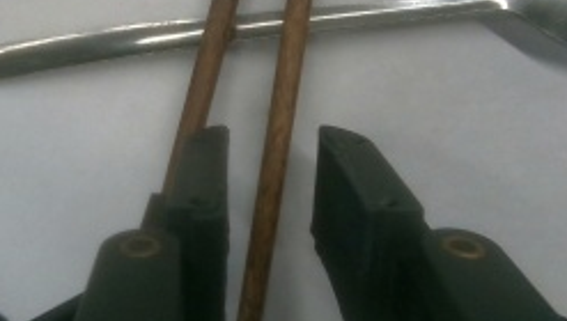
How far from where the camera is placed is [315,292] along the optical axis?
121 millimetres

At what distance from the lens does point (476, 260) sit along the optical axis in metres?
0.07

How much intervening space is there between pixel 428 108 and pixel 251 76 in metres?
0.04

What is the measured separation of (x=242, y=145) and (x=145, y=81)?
0.097 ft

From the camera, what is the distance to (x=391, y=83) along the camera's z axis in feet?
0.41

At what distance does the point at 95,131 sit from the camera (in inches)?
4.79

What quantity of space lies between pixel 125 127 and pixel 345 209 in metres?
0.07

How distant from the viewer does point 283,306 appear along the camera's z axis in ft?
0.39

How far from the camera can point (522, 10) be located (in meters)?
0.12

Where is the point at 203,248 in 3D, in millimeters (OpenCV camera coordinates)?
(-12, 13, 72)

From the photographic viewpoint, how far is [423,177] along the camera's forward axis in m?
0.12

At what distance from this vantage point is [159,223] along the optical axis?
0.251 ft

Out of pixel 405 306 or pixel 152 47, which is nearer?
pixel 405 306

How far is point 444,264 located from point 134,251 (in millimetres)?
41

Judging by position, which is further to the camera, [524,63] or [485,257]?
[524,63]

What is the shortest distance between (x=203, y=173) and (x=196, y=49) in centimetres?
5.5

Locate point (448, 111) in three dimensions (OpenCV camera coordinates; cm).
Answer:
(3.9, -1.2, 12.5)

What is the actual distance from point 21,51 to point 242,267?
0.08 metres

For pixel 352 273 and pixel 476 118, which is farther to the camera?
pixel 476 118

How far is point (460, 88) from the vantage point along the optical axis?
125 millimetres

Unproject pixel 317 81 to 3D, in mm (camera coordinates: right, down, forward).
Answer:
(8, -20, 124)
